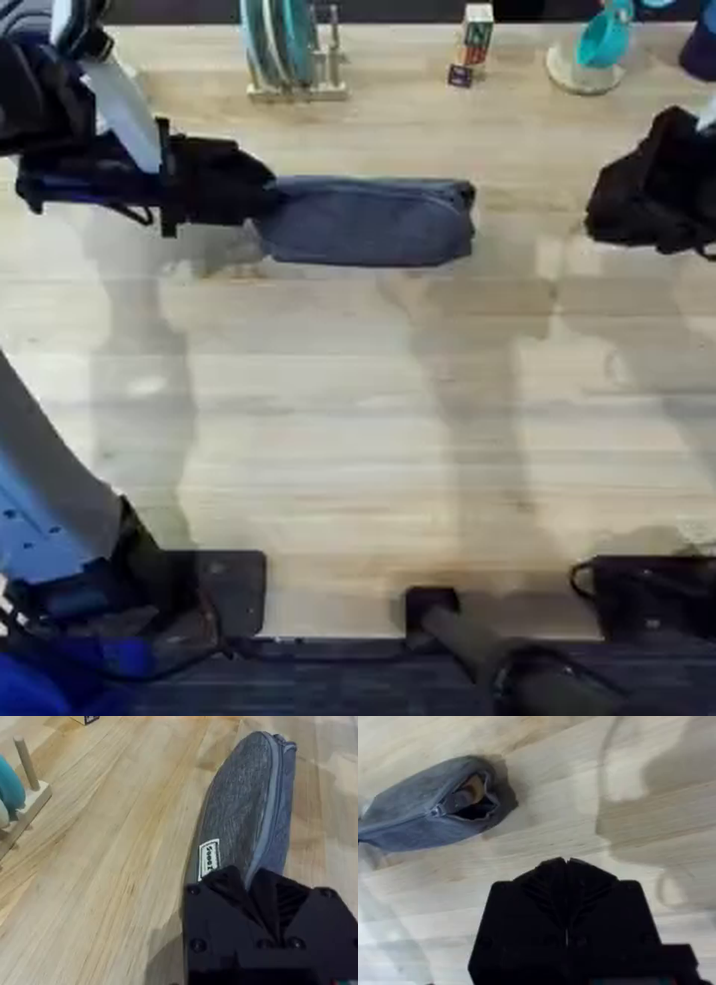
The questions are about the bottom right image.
What would the bag at (419, 810) measure tip to tip? Tell me briefly.

Maybe 18.1 centimetres.

Check whether the width of the bag at (419, 810) is under 14 centimetres.

yes

Tell me the distance from the camera to the bag at (419, 810). Tell me briefly.

27.3 centimetres from the camera.

How far away does the table at (695, 828) sit from the point where this was shot? Tell me briefly.

Approximately 27.1 centimetres.

